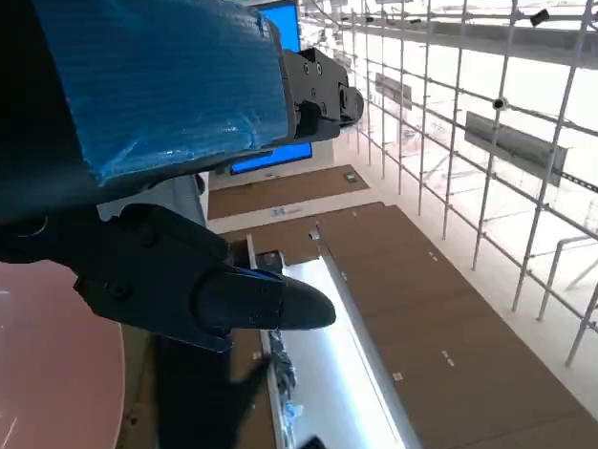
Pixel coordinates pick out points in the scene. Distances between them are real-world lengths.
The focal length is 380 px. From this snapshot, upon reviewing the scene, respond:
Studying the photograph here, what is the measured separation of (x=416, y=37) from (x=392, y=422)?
3.749 meters

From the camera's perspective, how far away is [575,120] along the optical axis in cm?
261.6

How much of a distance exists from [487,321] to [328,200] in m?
2.305

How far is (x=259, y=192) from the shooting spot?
4.687 m

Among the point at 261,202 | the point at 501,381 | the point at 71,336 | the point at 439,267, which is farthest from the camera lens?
the point at 261,202

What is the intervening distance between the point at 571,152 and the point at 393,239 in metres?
1.552

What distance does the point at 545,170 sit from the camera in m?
2.900

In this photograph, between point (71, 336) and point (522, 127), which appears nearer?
point (71, 336)

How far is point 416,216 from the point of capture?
4.162 m

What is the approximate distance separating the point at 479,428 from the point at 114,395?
2.295 metres

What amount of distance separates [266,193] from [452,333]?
2.776 meters

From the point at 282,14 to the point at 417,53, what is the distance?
11.203ft

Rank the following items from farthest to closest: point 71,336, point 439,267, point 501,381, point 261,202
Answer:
point 261,202 → point 439,267 → point 501,381 → point 71,336

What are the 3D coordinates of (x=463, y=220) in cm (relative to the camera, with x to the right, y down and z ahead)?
(170.5, -4.4, 386.2)

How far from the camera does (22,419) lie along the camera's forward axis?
0.964 ft

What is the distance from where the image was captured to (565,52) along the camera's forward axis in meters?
2.518

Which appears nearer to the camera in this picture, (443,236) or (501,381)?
(501,381)

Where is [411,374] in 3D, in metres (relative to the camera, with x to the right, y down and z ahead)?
(0.715, 0.959, 2.366)

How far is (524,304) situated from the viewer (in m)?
2.960

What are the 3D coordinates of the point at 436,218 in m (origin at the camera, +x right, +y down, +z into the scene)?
(1.499, -0.068, 4.091)

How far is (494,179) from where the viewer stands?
342.0 cm

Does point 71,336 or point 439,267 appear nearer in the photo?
point 71,336

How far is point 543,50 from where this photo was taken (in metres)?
2.676
